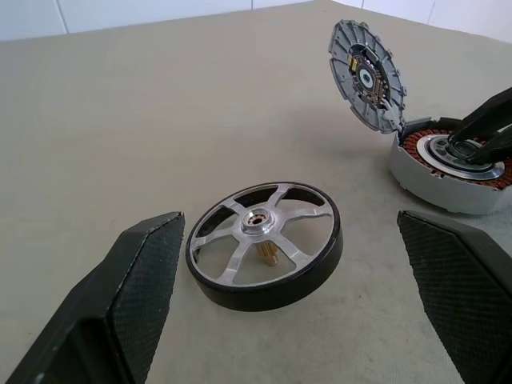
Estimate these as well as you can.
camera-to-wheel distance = 5.8 in
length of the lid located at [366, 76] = 3.0 in
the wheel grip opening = 2.6 in
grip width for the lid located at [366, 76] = 1.5 in
